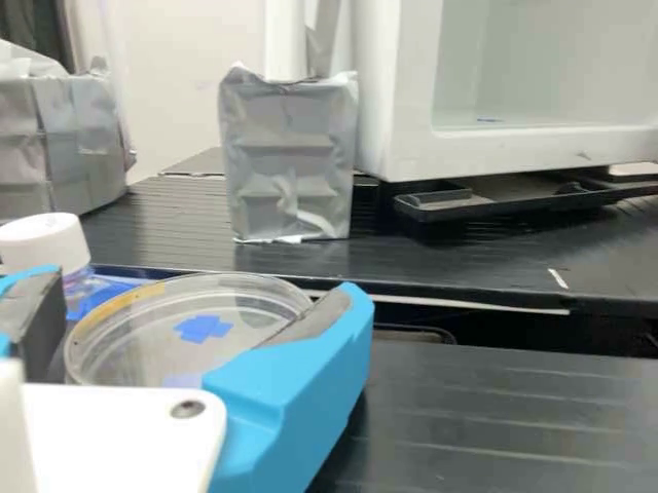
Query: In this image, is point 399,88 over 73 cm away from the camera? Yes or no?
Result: No
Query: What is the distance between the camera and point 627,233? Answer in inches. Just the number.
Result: 14.1
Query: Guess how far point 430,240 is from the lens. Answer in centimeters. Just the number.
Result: 34.3
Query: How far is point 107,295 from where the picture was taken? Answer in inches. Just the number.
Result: 10.3
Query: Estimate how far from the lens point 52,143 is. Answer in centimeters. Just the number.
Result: 36.3
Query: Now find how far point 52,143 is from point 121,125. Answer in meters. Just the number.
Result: 0.092
